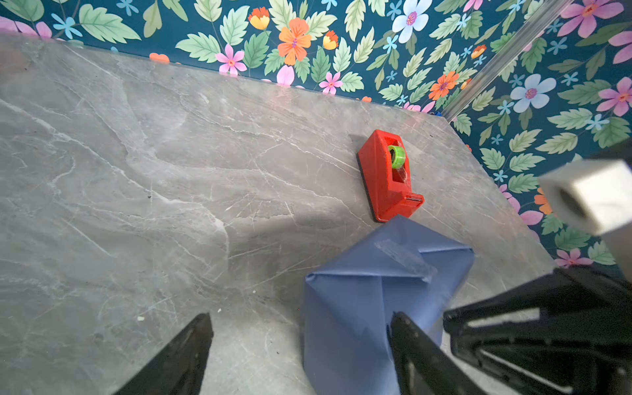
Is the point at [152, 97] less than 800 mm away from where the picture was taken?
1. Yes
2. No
1.
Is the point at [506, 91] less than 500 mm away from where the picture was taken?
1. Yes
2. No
2.
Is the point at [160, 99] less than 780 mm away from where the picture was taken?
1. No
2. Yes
2.
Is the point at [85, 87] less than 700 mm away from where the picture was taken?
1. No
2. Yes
2.
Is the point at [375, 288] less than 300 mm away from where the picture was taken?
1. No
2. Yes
2.
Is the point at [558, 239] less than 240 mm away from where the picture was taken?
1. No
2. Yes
1.
